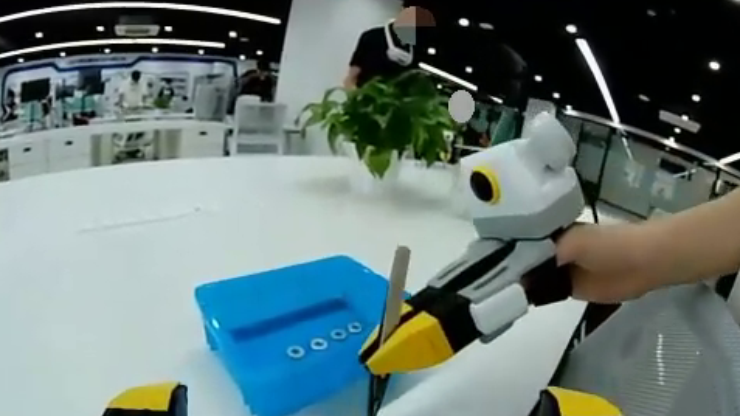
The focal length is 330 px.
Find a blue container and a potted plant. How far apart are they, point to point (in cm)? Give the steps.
Blue container: pixel (289, 331), depth ≈ 29.2 cm
Potted plant: pixel (391, 118), depth ≈ 72.3 cm
Difference in the image plane ≈ 38.1 cm
Depth difference = 72.3 - 29.2 = 43.1 cm
Straight-line distance = √(difference in the image plane² + depth difference²) = √(38.1² + 43.1²) = 57.5 cm
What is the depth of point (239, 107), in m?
2.547
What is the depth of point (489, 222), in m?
0.225
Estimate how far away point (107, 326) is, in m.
0.231
